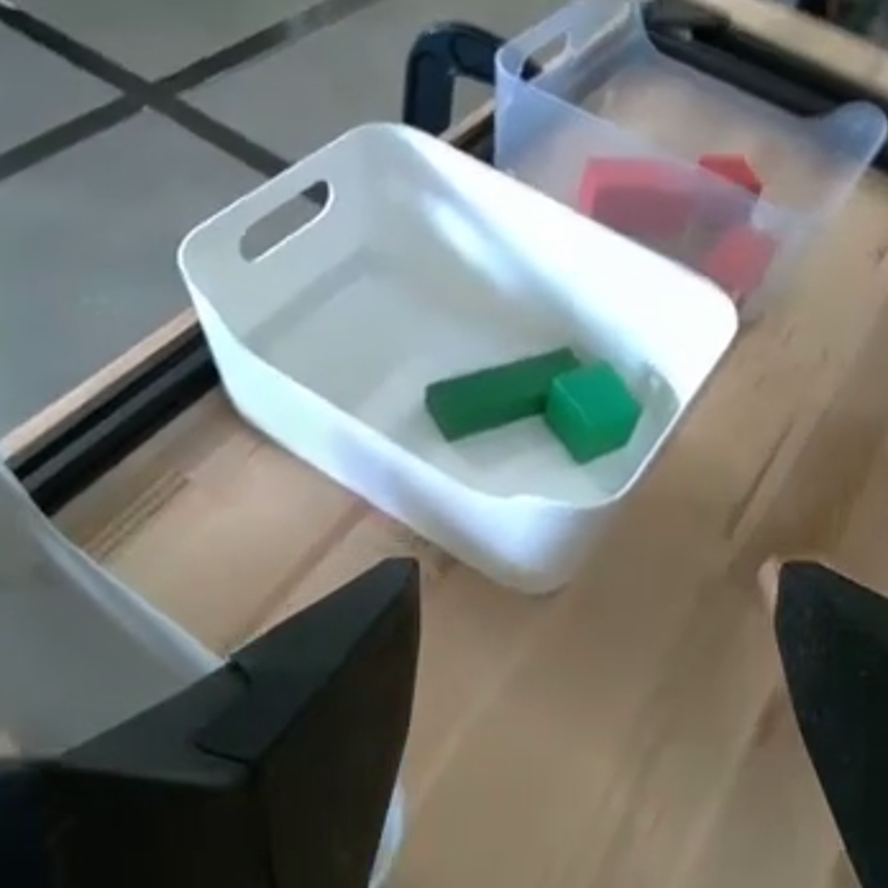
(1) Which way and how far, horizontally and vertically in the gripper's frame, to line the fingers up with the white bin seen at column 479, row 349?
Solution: 4.0 cm to the left, then 3.4 cm down
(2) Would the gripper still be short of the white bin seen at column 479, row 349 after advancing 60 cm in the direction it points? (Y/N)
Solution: N
